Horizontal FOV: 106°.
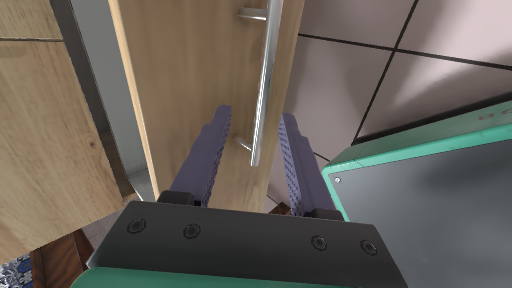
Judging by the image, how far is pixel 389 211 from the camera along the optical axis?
0.906 feet

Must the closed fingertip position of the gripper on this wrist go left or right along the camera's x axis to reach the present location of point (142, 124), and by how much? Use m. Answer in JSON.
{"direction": "left", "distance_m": 0.092}

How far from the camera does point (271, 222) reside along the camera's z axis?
61mm

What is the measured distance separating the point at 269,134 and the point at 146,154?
174mm

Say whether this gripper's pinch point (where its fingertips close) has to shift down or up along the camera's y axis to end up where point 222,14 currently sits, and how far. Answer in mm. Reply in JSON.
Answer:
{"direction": "up", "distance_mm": 87}

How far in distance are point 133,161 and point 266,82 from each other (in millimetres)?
535

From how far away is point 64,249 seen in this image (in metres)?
0.575

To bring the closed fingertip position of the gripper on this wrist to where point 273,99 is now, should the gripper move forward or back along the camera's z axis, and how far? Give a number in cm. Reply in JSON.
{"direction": "forward", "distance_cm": 10.2}

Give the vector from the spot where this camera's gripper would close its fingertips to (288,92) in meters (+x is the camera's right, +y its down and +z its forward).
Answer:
(0.103, -0.141, 0.450)

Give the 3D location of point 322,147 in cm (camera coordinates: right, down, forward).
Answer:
(20.3, 1.1, 59.4)

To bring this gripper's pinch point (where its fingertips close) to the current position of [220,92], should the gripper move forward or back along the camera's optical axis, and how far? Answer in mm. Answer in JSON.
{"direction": "forward", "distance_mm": 32}

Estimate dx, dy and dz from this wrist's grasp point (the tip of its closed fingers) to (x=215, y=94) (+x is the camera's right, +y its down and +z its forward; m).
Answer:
(-0.040, -0.027, 0.028)

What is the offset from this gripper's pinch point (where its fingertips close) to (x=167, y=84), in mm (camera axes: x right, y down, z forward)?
(-71, -26, -10)

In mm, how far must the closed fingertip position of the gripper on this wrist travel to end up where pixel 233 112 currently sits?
65

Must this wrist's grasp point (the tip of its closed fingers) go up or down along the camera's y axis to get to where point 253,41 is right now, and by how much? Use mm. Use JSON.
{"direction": "up", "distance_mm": 83}

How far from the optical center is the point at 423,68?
0.382 meters

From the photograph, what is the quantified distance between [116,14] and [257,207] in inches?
13.98

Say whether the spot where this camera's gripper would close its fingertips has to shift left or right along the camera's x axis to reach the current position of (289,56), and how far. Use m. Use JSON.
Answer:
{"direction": "right", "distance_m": 0.044}

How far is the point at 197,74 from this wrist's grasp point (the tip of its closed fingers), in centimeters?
6.5

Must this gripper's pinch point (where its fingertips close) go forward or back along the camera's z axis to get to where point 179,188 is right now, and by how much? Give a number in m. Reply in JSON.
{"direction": "back", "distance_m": 0.087}
